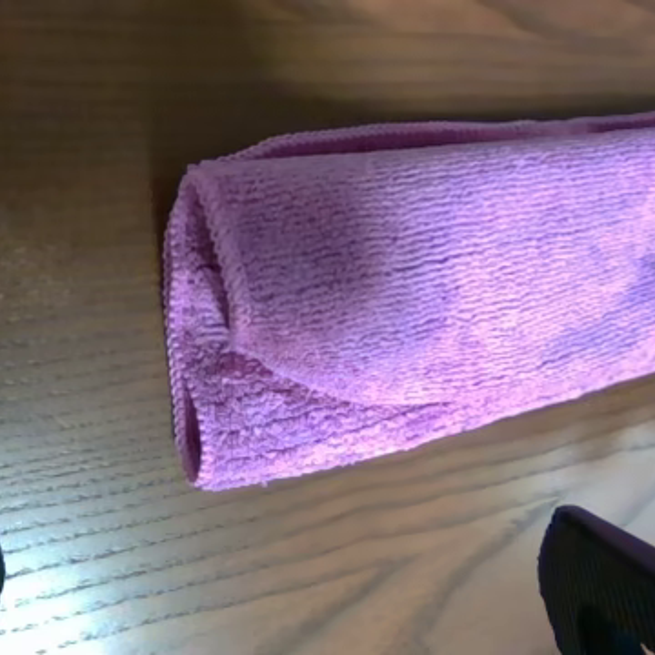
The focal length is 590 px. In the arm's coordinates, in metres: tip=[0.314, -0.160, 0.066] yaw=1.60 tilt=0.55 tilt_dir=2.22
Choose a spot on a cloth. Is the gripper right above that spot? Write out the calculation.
Cloth: at (433, 273)
Spot straight below the gripper: (132, 414)
Offset right in the picture ~ 0.066 m
Offset up in the picture ~ 0.039 m
Picture right, in the arm's axes = (cos(yaw), sin(yaw)) = (cos(1.60), sin(1.60)) = (-0.029, 1.000)
Picture up, in the arm's axes = (-sin(yaw), cos(yaw)) = (-1.000, -0.029)
Move = offset right * picture right + offset up * picture up = 0.066 * (-0.029, 1.000) + 0.039 * (-1.000, -0.029) = (-0.041, 0.065) m
Target = tip + move = (0.314, -0.160) + (-0.041, 0.065) = (0.273, -0.095) m
Distance to move = sqrt((-0.041)**2 + 0.065**2) = 0.077 m
Lined up (within 0.02 m)? 0.077 >= 0.02, so no
